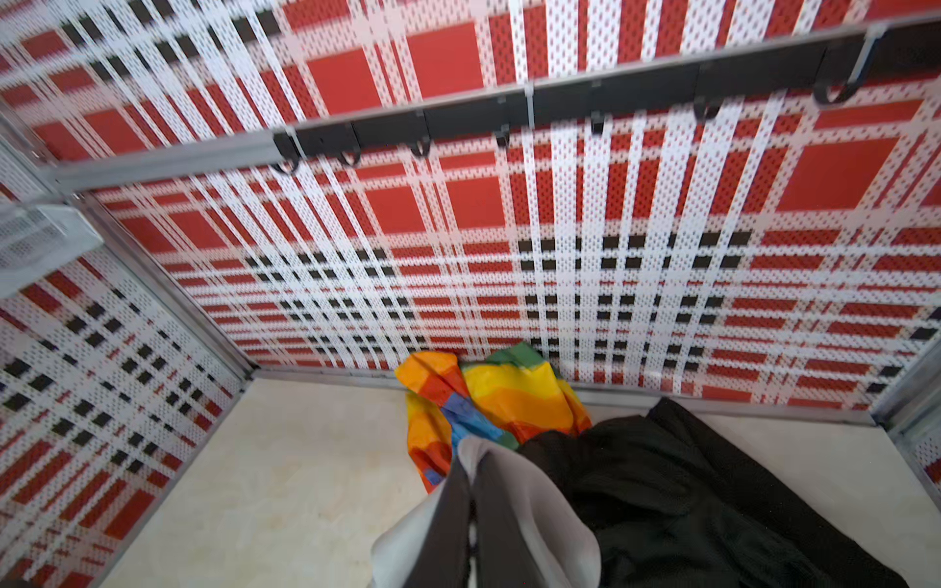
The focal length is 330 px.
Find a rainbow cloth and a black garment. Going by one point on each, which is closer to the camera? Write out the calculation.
Rainbow cloth: at (505, 399), depth ~ 55.2 cm
Black garment: at (691, 517), depth ~ 28.6 cm
Comparison: 28.6 < 55.2
Closer to the camera: black garment
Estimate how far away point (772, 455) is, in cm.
45.7
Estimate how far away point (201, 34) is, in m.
0.35
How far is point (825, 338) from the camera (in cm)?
44.2
